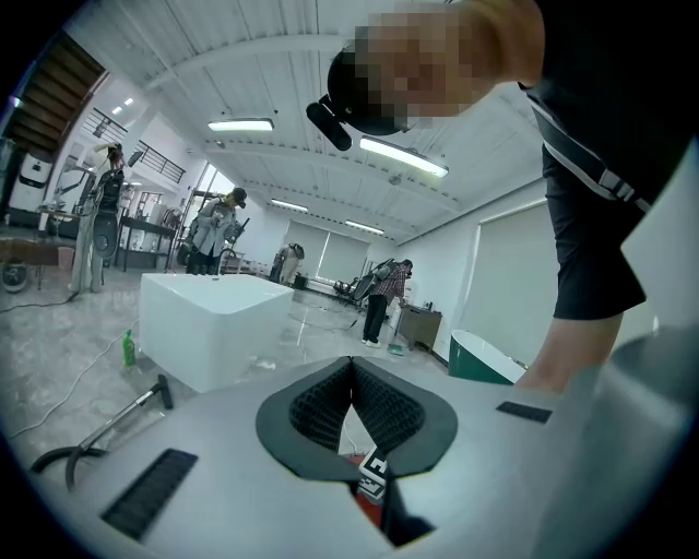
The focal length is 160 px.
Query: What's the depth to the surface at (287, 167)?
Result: About 322 cm from the camera.
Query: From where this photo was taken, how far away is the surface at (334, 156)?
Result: Somewhere near 256 cm.
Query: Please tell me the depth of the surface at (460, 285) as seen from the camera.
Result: Looks like 260 cm.
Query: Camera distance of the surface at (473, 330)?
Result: That's 221 cm.
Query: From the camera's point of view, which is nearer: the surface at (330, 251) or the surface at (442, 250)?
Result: That would be the surface at (442, 250).
